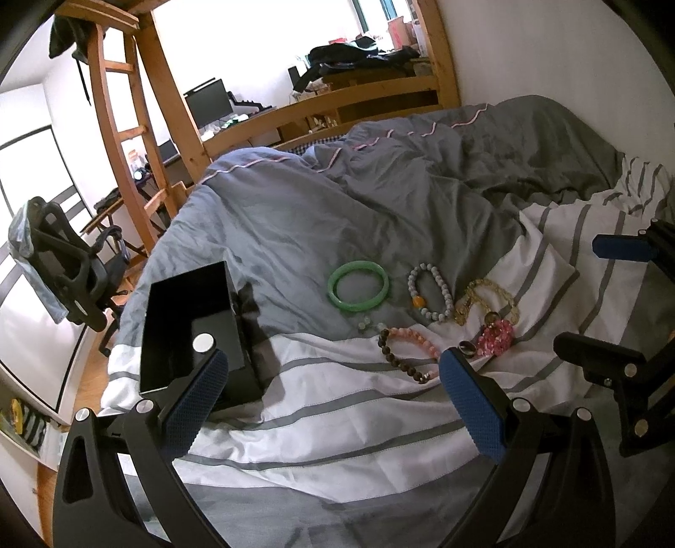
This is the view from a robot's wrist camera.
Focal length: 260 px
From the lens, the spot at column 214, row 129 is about 155 cm away.
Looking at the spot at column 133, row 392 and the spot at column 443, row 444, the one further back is the spot at column 133, row 392.
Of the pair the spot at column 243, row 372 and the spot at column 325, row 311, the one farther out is the spot at column 325, row 311.
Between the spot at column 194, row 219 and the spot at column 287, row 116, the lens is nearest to the spot at column 194, row 219.
